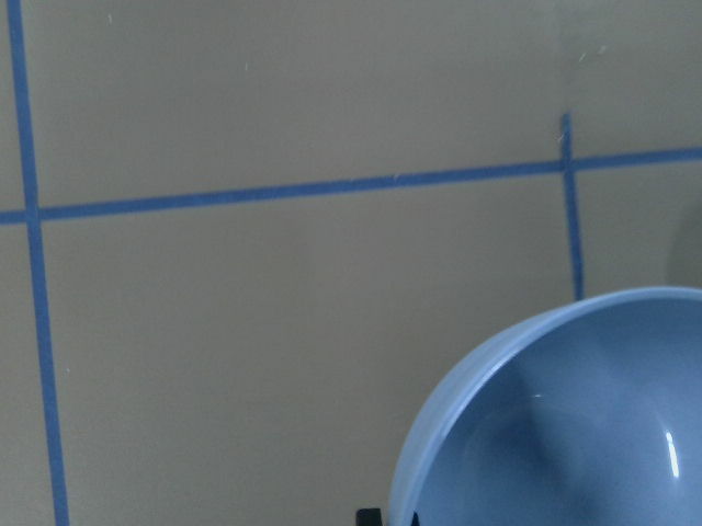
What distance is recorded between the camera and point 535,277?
393 mm

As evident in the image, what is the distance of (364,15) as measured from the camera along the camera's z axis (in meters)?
0.39

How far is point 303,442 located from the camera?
38.3 centimetres

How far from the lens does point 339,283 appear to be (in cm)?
38.6

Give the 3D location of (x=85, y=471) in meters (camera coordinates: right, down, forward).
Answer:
(-0.197, 0.153, 0.376)

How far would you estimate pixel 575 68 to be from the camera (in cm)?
39.6

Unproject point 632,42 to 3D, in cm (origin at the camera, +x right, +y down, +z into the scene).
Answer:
(22.1, -17.6, 39.8)

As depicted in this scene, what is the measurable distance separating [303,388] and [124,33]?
29.7 centimetres

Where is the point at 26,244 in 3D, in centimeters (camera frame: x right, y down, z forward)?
(-23.9, -1.5, 37.4)

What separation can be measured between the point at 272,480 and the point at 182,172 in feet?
0.79

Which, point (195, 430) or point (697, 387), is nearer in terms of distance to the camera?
point (697, 387)

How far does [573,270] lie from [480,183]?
0.322ft

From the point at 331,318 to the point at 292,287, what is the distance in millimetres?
38

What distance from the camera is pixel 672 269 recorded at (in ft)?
1.30

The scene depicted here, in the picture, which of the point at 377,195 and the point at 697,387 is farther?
the point at 377,195

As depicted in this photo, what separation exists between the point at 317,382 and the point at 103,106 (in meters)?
0.26

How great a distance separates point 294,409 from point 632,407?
0.25m

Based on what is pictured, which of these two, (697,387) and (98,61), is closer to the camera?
(697,387)

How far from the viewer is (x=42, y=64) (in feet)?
1.23

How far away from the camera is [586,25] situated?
39.7cm

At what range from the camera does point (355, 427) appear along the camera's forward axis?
0.39 m
